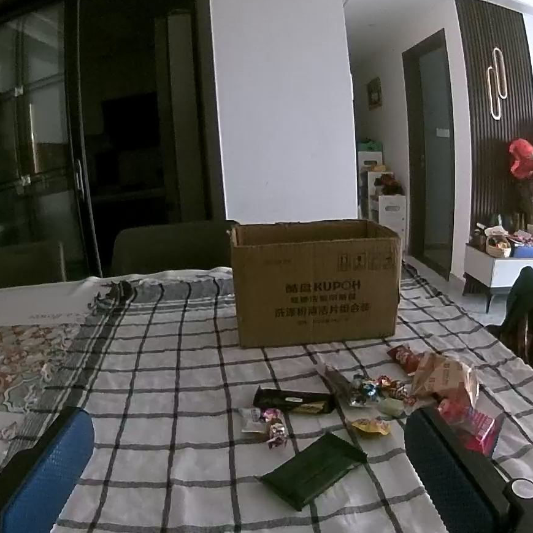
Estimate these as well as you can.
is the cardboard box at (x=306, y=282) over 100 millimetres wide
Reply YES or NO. YES
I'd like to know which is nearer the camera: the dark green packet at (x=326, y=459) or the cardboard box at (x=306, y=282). Pretty sure it's the dark green packet.
